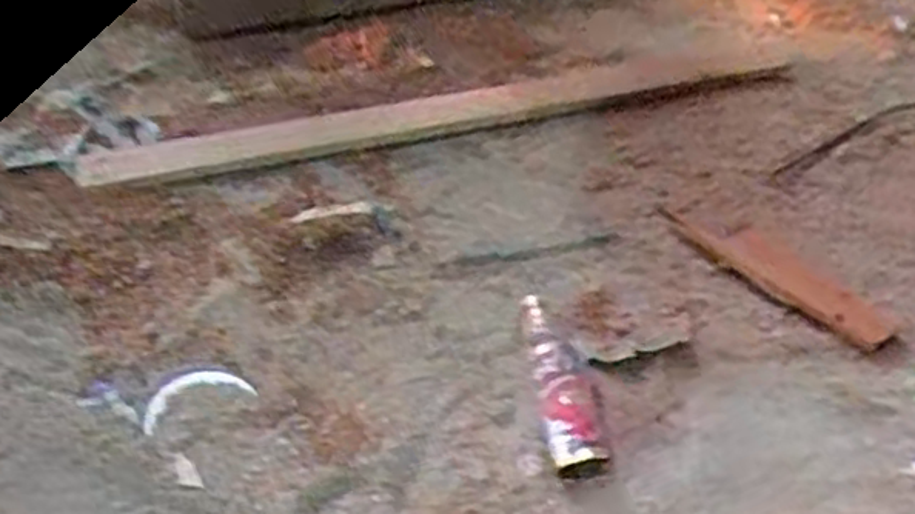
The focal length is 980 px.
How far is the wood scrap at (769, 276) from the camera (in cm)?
59.1
